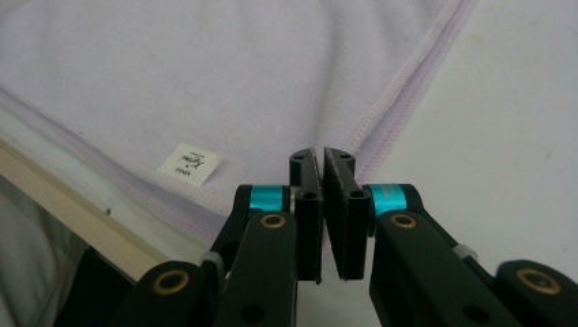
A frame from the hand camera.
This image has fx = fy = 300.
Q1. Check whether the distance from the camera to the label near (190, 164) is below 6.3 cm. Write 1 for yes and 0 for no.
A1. 0

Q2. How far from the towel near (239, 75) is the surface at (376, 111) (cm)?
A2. 8.9 cm

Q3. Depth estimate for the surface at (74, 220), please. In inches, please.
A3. 6.1 in

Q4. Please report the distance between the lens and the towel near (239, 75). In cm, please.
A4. 18.9 cm

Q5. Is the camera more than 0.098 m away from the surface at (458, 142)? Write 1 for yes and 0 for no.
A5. 1

